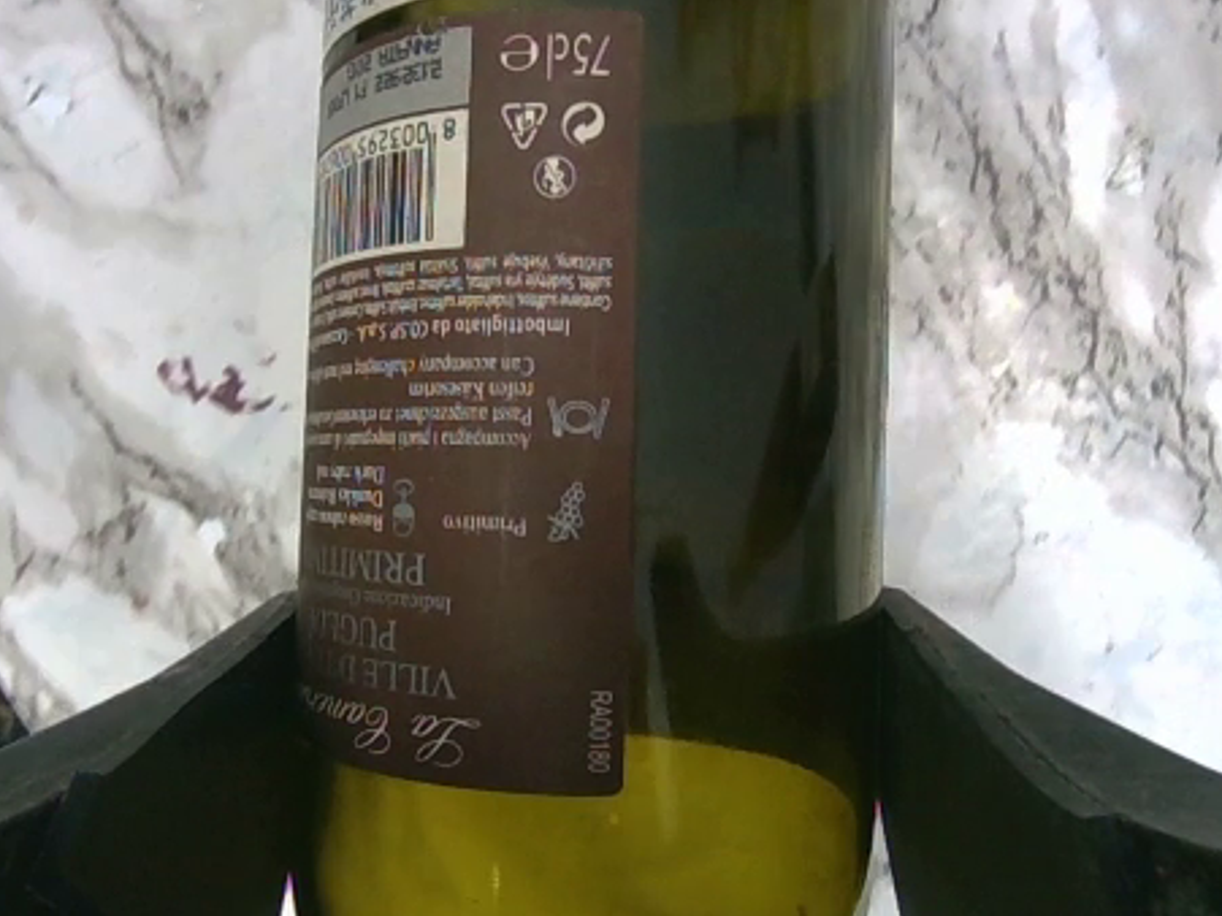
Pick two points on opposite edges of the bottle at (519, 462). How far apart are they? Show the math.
Real size ≈ 6.7 cm
Edges: (305, 457), (879, 471)
Apparent size = √((879 - 305)² + (471 - 457)²) = 574 px
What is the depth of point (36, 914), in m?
0.07
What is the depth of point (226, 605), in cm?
24.3
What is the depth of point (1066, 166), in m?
0.19
